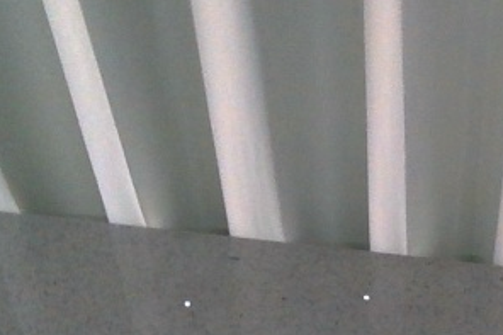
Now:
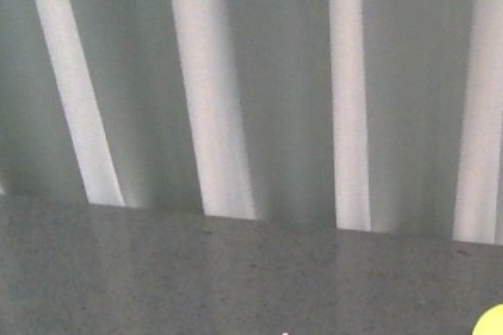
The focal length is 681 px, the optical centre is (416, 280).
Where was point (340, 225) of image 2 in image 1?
[375, 248]
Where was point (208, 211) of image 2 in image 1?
[234, 233]
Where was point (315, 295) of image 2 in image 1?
[351, 333]
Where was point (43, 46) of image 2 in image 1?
[56, 60]
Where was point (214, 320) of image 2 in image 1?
out of view
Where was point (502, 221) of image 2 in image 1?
out of view
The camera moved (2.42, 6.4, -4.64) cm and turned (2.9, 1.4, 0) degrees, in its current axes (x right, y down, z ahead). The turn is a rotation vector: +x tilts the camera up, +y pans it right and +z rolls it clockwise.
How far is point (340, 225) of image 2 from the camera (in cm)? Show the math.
In image 1: (375, 248)
Lens distortion: small
With the camera's turn undone = (375, 248) rotated by (-2.9, -1.4, 0) degrees = (358, 282)
Shift in y = 282 - 225 = 57 px
Pixels from centre = 282 - 280 = 2 px
Depth = (focal length * move down - pixels from centre * move ahead) / shift = (681 * 6.4 - 2 * (-4.64)) / 57 = (4358.4 - (-9.28)) / 57 = 4367.68 / 57 = 76.6 cm
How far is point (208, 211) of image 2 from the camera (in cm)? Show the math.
In image 1: (234, 233)
Lens distortion: small
With the camera's turn undone = (234, 233) rotated by (-2.9, -1.4, 0) degrees = (216, 267)
Shift in y = 267 - 211 = 56 px
Pixels from centre = 267 - 280 = -13 px
Depth = (focal length * move down - pixels from centre * move ahead) / shift = (681 * 6.4 - (-13) * (-4.64)) / 56 = (4358.4 - 60.32) / 56 = 4298.08 / 56 = 76.8 cm
